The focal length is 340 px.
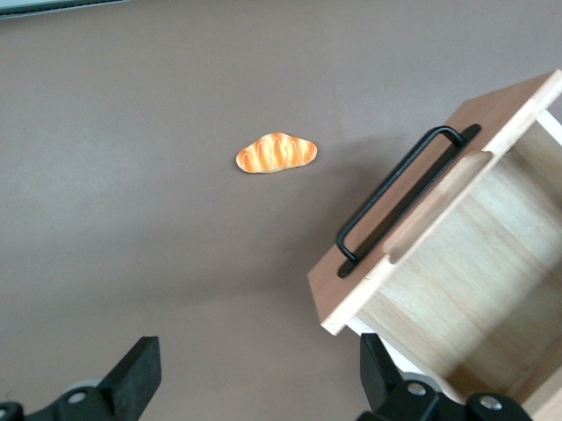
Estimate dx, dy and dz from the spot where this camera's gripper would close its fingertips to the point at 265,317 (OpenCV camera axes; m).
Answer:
(-0.021, 0.137, 0.471)

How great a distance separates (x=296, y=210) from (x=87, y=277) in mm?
399

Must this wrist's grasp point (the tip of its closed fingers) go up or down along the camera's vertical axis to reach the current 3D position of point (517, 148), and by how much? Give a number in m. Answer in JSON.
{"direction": "up", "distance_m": 0.129}

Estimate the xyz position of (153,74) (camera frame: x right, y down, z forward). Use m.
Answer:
(-0.221, -0.238, 0.573)

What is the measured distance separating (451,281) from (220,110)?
1.447 ft

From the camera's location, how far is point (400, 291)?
41.4 centimetres

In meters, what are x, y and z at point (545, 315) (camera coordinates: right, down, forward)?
(0.327, 0.125, 0.423)

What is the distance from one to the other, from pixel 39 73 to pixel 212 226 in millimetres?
387

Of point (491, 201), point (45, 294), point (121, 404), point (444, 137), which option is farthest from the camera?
point (45, 294)

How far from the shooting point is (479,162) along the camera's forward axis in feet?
0.997

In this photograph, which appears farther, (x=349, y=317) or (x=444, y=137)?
(x=444, y=137)

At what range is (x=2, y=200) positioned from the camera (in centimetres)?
59.3

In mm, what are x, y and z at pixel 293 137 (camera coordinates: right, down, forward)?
(18, -135, 588)

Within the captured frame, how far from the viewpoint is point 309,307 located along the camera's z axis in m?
0.634

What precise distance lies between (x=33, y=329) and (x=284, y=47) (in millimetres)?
679

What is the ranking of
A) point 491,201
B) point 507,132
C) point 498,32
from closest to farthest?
point 507,132, point 491,201, point 498,32

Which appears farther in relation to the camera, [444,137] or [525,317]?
[525,317]

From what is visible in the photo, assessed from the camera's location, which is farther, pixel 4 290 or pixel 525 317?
pixel 4 290

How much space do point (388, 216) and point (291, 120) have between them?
30.3 cm

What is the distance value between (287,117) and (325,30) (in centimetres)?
15.7

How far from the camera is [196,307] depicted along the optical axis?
24.72 inches

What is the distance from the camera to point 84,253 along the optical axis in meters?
0.609

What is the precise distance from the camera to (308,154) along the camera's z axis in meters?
0.579

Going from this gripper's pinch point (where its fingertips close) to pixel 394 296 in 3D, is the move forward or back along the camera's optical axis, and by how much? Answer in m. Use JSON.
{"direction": "forward", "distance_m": 0.251}

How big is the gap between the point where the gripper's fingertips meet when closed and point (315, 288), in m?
0.234

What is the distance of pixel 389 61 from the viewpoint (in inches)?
22.88

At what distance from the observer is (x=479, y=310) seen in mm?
421
